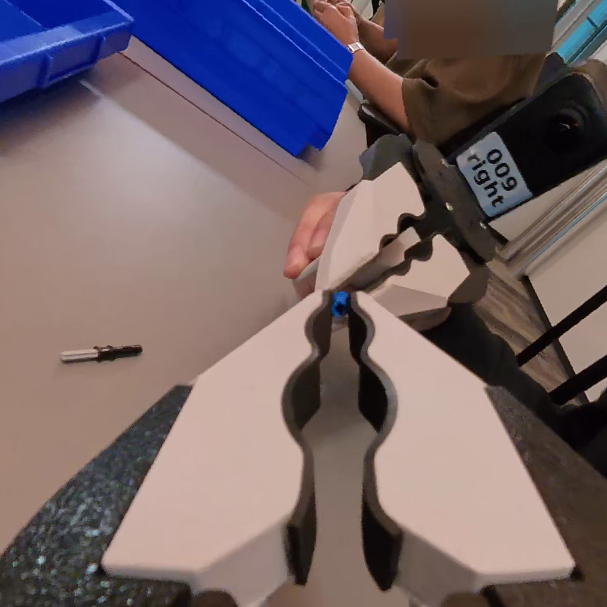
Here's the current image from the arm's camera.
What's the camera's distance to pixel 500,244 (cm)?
Approximately 423.1 cm.
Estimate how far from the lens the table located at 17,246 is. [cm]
The camera is 27.6 cm from the table located at 17,246.
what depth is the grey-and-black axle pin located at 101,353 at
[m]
0.252 m from the camera.
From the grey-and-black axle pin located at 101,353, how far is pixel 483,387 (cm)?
Just about 21.0 cm.
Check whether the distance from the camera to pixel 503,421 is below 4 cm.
no
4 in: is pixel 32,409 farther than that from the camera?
yes
